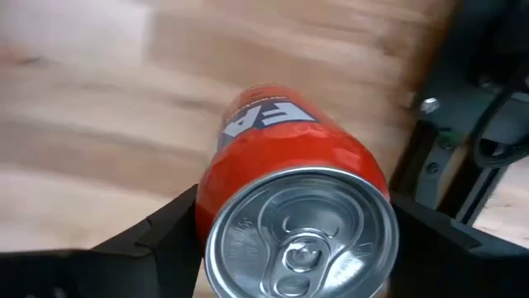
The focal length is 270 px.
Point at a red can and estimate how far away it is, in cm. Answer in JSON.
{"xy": [293, 166], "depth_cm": 6.7}
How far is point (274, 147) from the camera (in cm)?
7.3
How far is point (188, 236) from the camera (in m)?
0.08
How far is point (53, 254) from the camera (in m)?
0.04
